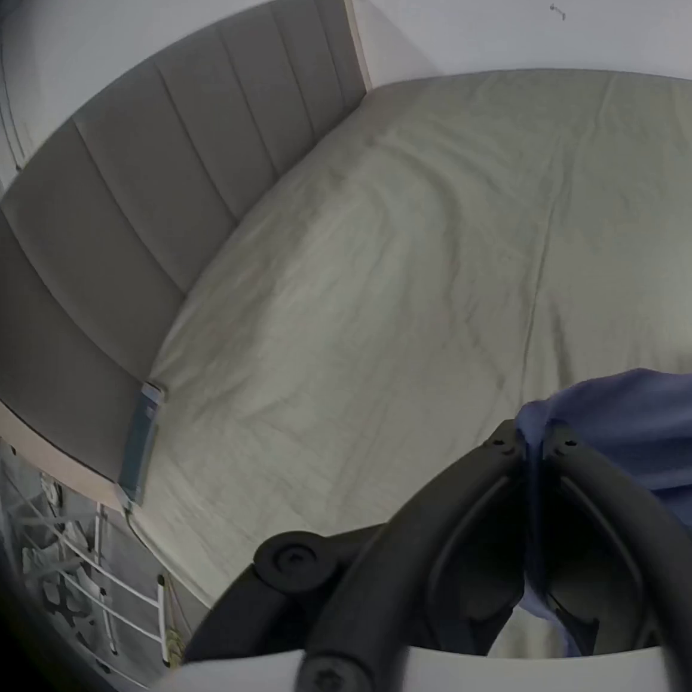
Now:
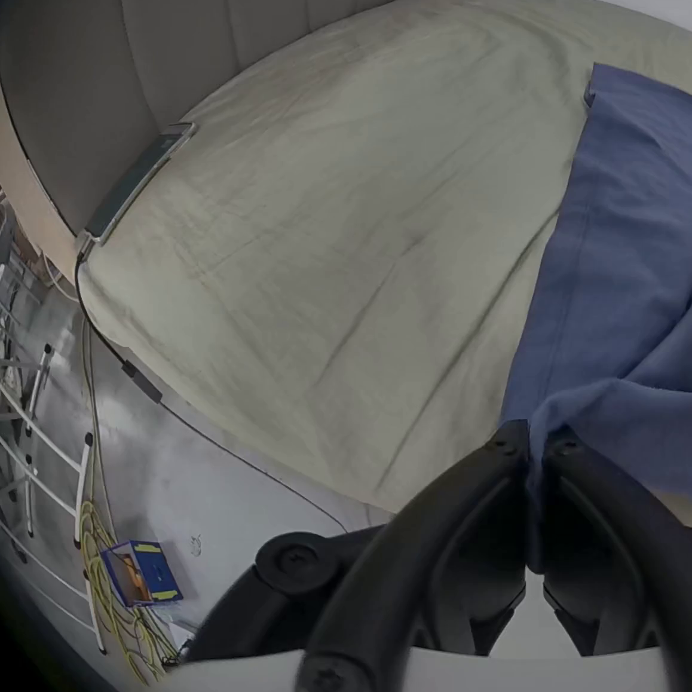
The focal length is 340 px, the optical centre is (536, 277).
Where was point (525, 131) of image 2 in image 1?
[407, 403]
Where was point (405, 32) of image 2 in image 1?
[310, 224]
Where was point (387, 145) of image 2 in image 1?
[298, 443]
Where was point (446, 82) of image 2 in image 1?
[338, 328]
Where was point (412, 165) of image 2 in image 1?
[320, 470]
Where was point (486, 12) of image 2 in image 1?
[393, 154]
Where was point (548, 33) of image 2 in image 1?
[452, 178]
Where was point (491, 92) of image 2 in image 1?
[378, 338]
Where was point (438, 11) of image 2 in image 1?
[347, 167]
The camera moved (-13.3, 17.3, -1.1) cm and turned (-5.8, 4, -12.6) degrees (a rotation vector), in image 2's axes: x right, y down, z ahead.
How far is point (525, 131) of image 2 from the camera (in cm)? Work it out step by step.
Same point in image 1: (407, 403)
Lens distortion: too large to triangulate
Depth by eye: about 26.7 cm
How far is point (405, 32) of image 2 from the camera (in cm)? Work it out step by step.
Same point in image 1: (310, 224)
Lens distortion: too large to triangulate
Depth by eye: about 39.5 cm
